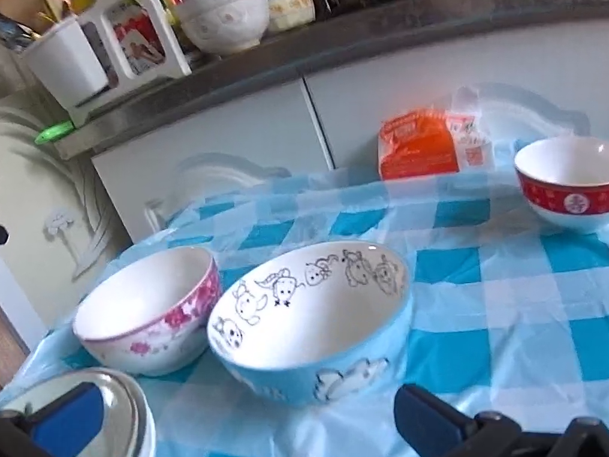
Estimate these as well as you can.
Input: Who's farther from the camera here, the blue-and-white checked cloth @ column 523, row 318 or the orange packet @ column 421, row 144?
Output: orange packet
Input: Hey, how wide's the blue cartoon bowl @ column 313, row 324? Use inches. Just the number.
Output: 4.4
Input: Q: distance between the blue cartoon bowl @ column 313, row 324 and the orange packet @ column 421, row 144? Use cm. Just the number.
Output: 24.4
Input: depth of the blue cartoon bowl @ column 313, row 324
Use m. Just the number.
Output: 0.299
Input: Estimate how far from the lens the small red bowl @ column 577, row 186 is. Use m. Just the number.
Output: 0.250
